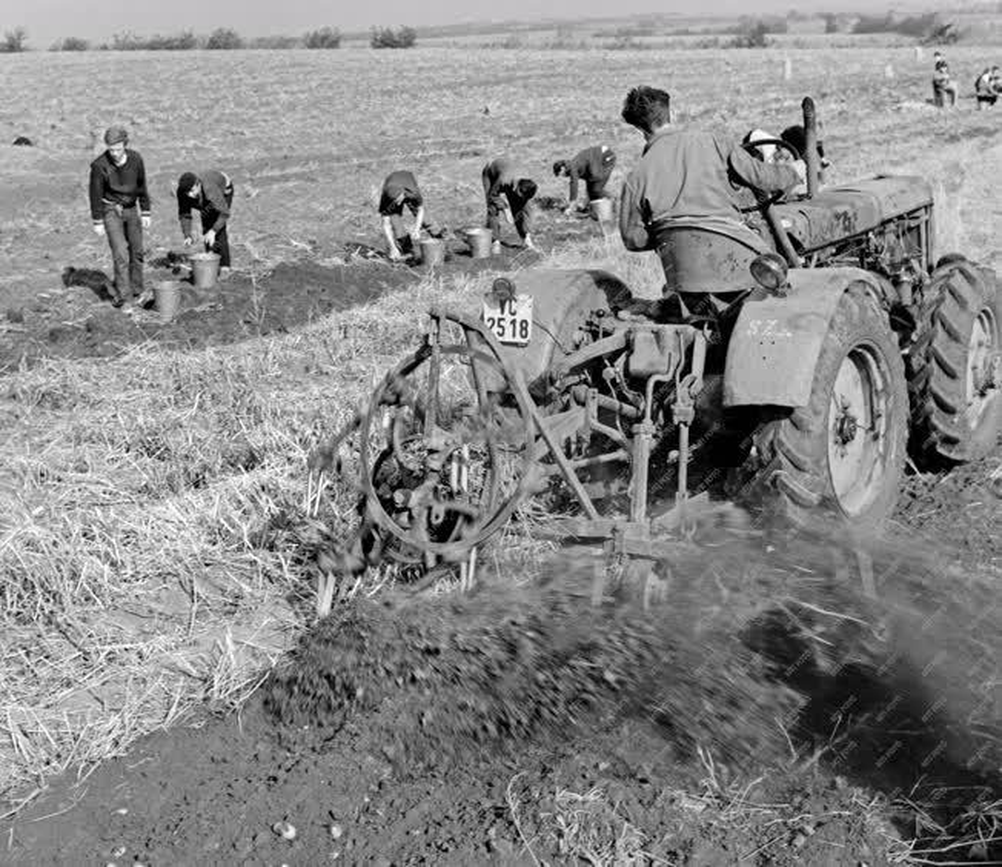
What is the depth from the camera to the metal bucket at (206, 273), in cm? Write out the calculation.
Opposite edges: (204, 252), (204, 290)
True size across the line of sight ≈ 34.4 cm
Size in pixels = 290 − 252 = 38 px
Focal length ≈ 1240 px
Depth = focal length × true size / size in pixels = 1240 × 34.4 / 38 = 1122.5 cm
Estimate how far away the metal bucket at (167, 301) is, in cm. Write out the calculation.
Opposite edges: (167, 280), (167, 321)
True size across the line of sight ≈ 34.2 cm
Size in pixels = 321 − 280 = 41 px
Depth = focal length × true size / size in pixels = 1240 × 34.2 / 41 = 1034.3 cm
